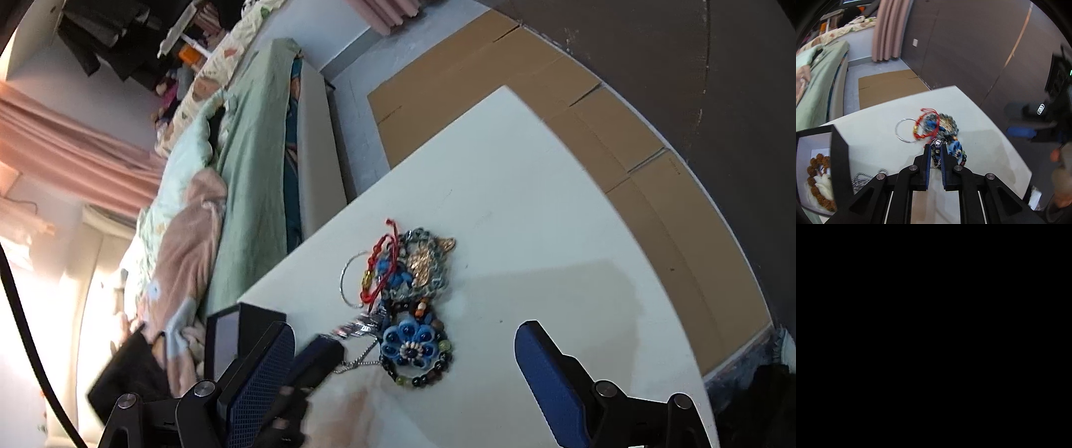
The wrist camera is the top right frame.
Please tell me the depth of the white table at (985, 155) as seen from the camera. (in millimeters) Looks like 193 mm.
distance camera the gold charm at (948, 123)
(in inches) Close to 8.1 in.
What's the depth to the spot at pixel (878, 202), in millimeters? 42 mm.
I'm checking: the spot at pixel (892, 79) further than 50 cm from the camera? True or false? true
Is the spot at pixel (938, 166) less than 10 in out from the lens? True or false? true
